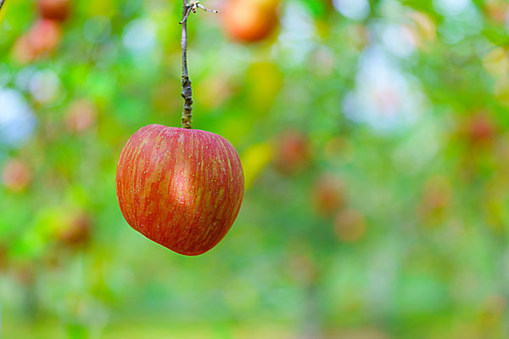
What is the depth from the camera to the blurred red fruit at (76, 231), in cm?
225.5
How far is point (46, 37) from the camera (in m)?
1.70
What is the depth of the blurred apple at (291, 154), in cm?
305.1
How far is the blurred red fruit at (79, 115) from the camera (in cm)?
206.3
